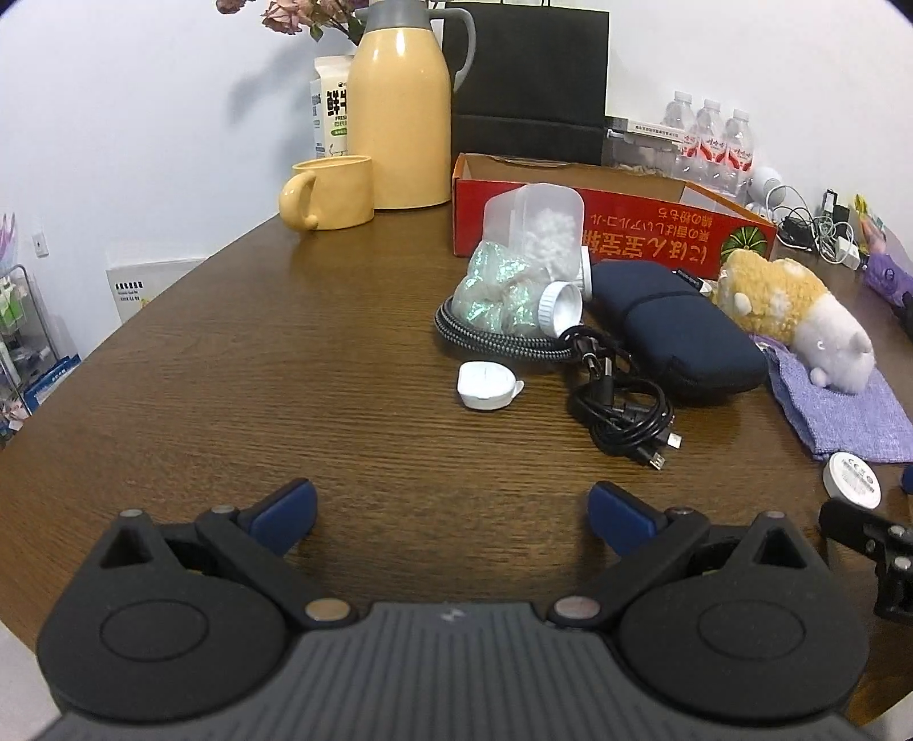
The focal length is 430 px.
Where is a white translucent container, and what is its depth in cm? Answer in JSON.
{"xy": [537, 219], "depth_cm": 25.1}
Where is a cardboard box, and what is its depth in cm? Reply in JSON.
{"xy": [670, 222], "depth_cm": 33.1}
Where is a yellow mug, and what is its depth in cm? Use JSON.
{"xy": [331, 191], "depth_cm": 42.6}
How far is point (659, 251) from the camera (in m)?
0.350
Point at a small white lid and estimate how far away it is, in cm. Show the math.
Position in the image: (562, 302)
Edges: (560, 281), (560, 335)
Size in pixels = 335 - 281 = 54 px
Physical size ≈ 2.7 cm
Distance = focal length * physical size / size in pixels = 430 * 2.7 / 54 = 21.5 cm
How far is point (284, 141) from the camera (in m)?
0.702
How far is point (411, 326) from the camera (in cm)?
26.6
